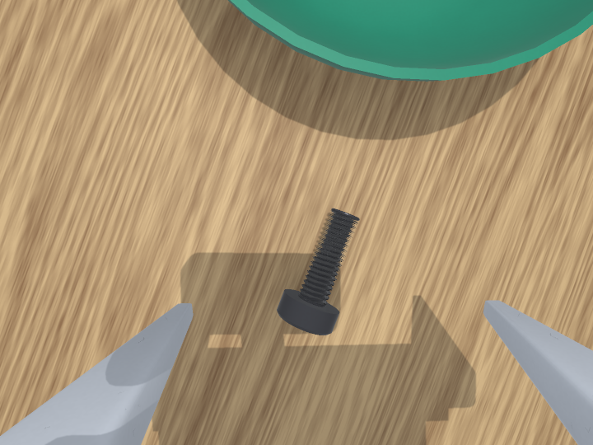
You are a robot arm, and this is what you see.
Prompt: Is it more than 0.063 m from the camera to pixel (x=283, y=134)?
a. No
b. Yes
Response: b.

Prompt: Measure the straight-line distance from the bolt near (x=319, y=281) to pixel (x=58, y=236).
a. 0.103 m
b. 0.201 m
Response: a.

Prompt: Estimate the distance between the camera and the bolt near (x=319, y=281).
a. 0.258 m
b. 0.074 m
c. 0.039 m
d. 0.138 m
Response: d.

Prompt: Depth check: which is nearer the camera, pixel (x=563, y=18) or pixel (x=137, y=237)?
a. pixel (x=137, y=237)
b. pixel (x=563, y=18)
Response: b.

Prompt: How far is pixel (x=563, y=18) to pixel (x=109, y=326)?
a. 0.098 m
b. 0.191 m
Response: b.

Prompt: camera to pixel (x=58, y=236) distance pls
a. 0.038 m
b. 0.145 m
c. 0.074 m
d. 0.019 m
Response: b.

